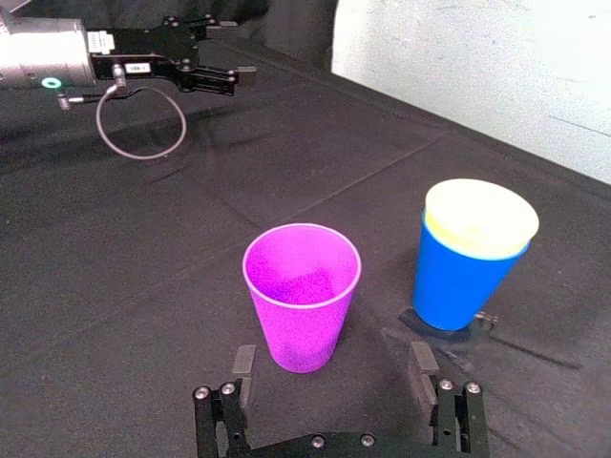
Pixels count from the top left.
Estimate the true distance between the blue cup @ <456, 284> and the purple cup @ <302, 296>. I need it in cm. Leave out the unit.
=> 10.3
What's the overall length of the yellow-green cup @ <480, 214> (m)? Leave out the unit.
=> 0.102
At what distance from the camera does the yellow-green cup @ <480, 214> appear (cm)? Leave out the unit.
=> 22.2
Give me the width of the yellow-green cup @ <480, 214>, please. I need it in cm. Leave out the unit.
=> 5.7
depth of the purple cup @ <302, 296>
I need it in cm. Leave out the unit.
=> 26.6
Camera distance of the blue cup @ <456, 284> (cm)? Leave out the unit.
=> 23.1
